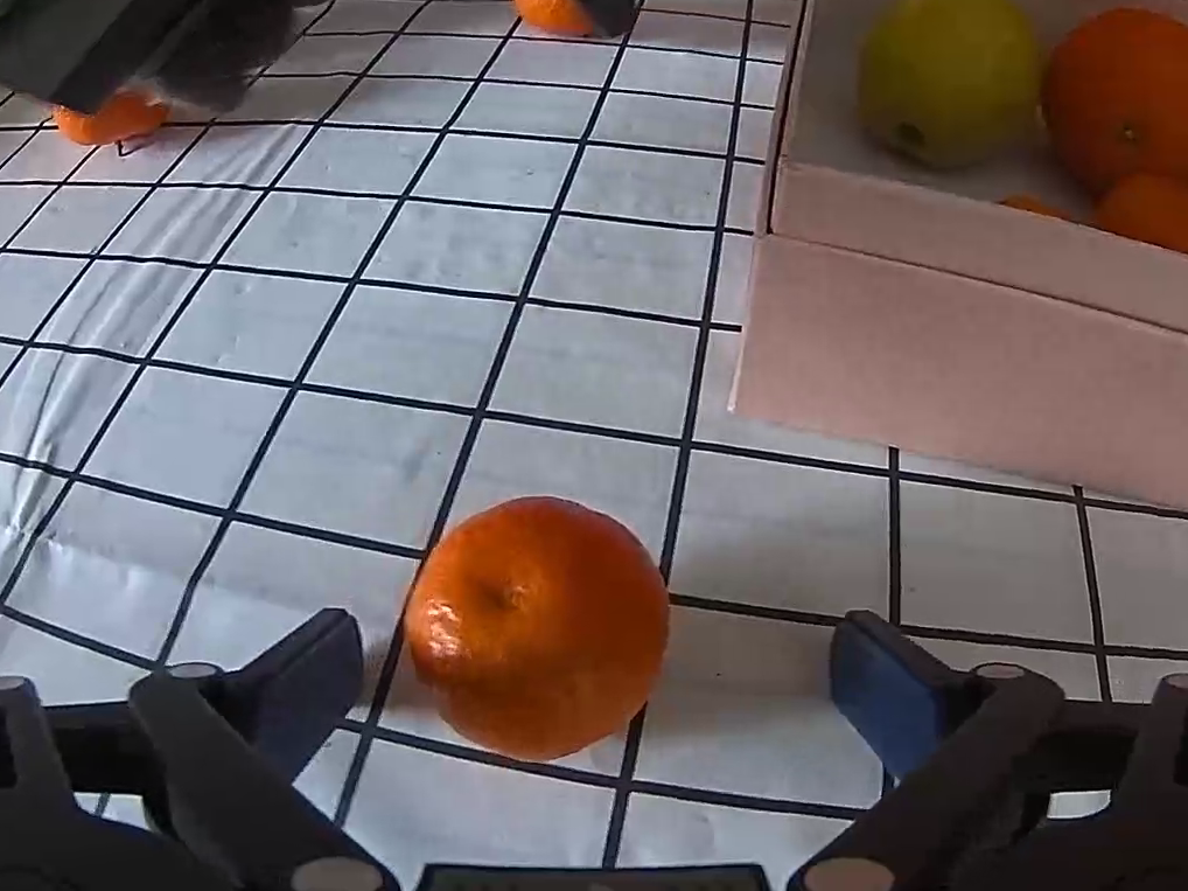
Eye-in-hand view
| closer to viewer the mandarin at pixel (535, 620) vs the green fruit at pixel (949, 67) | mandarin |
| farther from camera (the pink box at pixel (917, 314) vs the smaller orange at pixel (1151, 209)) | smaller orange |
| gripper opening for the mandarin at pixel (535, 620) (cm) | 3.9 |
